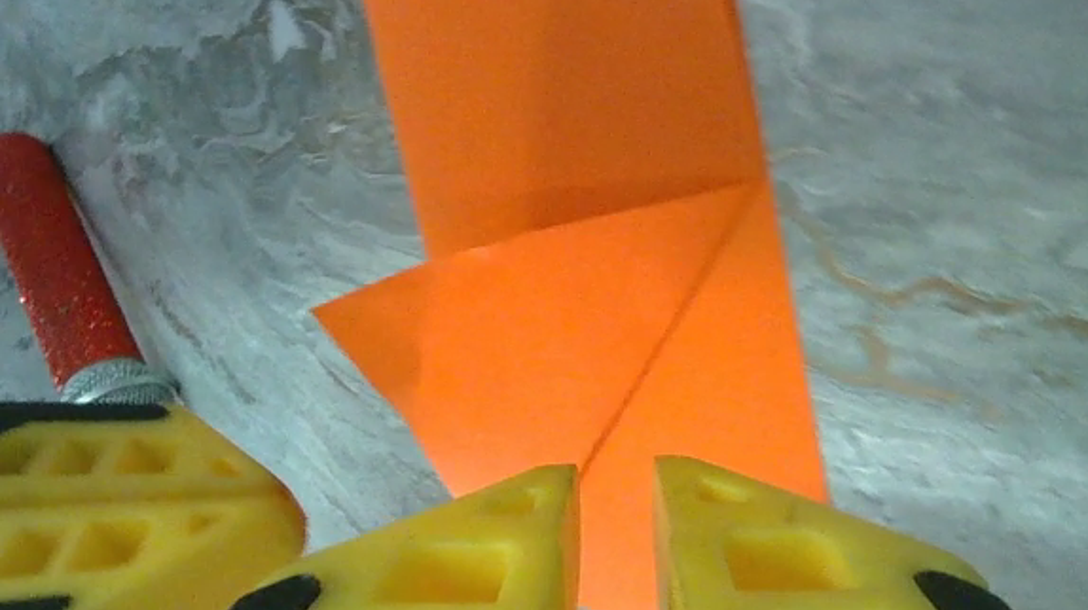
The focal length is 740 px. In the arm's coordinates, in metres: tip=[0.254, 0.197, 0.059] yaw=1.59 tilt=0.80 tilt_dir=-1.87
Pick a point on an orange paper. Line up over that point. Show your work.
Orange paper: pixel (596, 319)
Where the gripper would land: (800, 383)
Offset right in the image: about -0.046 m
Offset up in the image: about 0.002 m
Image right, in the arm's axes = (cos(yaw), sin(yaw)) = (cos(1.59), sin(1.59)) = (-0.019, 1.000)
Image up, in the arm's axes = (-sin(yaw), cos(yaw)) = (-1.000, -0.019)
Move = offset right * image right + offset up * image up = -0.046 * (-0.019, 1.000) + 0.002 * (-1.000, -0.019) = (-0.001, -0.046) m
New position = tip + move = (0.254, 0.197) + (-0.001, -0.046) = (0.253, 0.151) m
Distance to move = sqrt((-0.001)^2 + (-0.046)^2) = 0.046 m
Lined up to begin with (within 0.02 m)? 0.046 >= 0.02, so no
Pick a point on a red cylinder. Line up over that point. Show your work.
Red cylinder: pixel (82, 330)
Where the gripper would land: (800, 383)
Offset right in the image: about -0.384 m
Offset up in the image: about -0.077 m (measured parallel to the ground, though from here the point appears above the landing spot)
Image right, in the arm's axes = (cos(yaw), sin(yaw)) = (cos(1.59), sin(1.59)) = (-0.019, 1.000)
Image up, in the arm's axes = (-sin(yaw), cos(yaw)) = (-1.000, -0.019)
Move = offset right * image right + offset up * image up = -0.384 * (-0.019, 1.000) + (-0.077) * (-1.000, -0.019) = (0.084, -0.383) m
New position = tip + move = (0.254, 0.197) + (0.084, -0.383) = (0.338, -0.186) m
Distance to move = sqrt(0.084^2 + (-0.383)^2) = 0.392 m
Lined up to begin with (within 0.02 m)? 0.392 >= 0.02, so no
